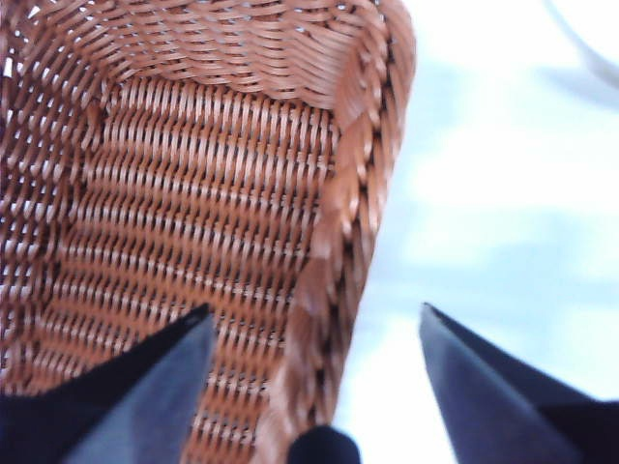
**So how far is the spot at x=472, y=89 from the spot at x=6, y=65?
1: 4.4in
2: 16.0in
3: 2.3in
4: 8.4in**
4

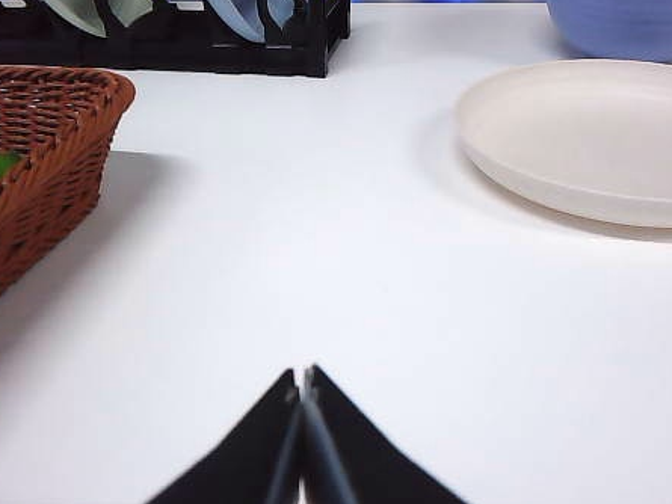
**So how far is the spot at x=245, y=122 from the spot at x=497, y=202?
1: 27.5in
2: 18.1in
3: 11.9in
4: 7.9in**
4

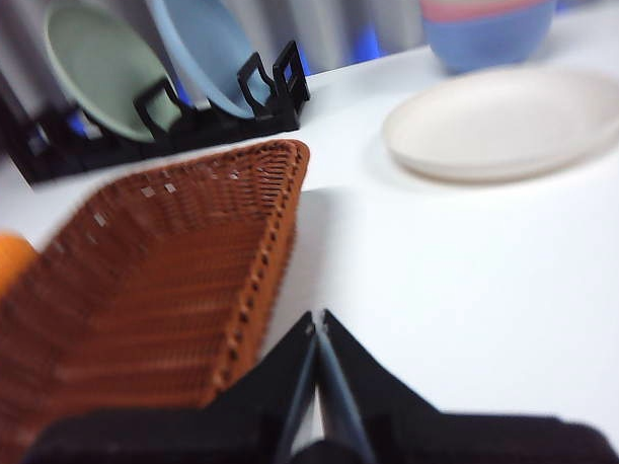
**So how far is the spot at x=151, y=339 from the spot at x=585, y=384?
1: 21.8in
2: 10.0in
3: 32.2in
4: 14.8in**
2

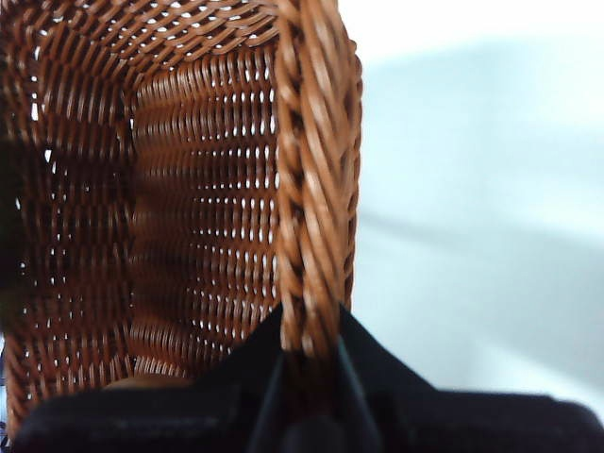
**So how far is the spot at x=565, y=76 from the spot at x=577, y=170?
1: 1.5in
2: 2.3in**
2

